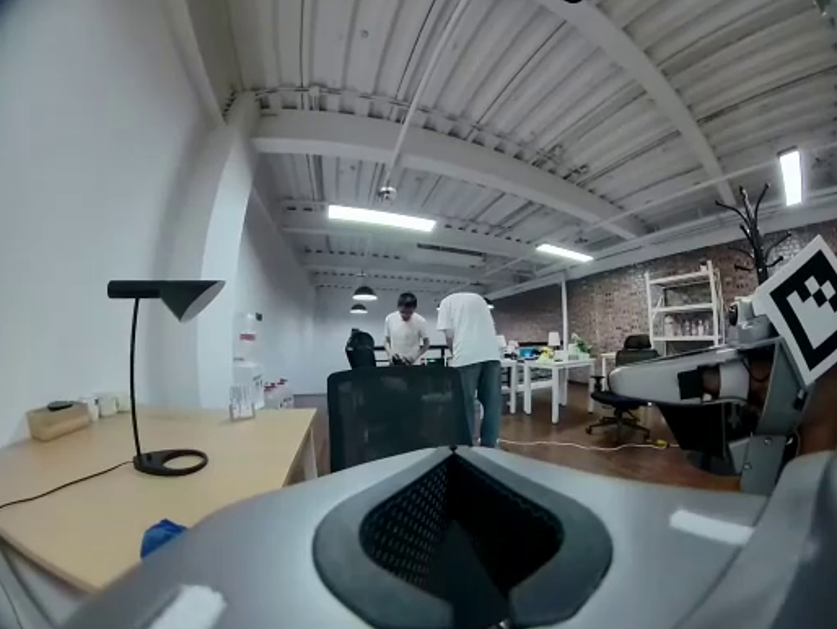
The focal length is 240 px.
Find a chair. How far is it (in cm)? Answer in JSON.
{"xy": [399, 417], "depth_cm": 81.2}
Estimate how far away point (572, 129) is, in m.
1.779
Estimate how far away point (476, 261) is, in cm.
477.3
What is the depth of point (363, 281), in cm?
513.8
